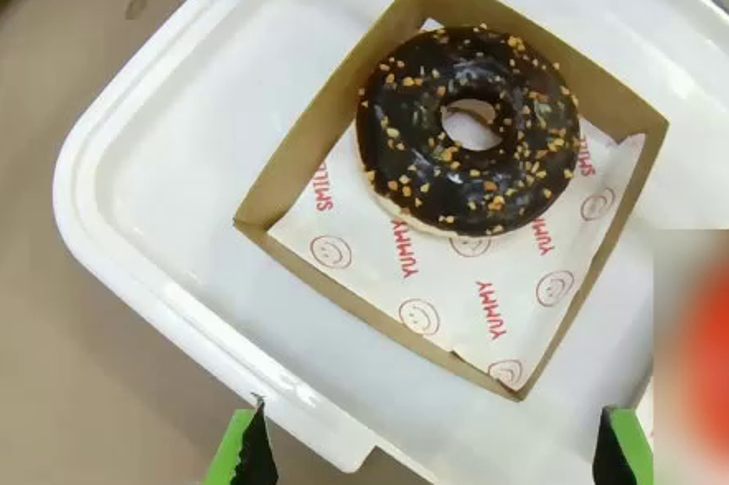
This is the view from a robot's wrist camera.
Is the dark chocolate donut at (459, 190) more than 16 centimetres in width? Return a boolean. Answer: False
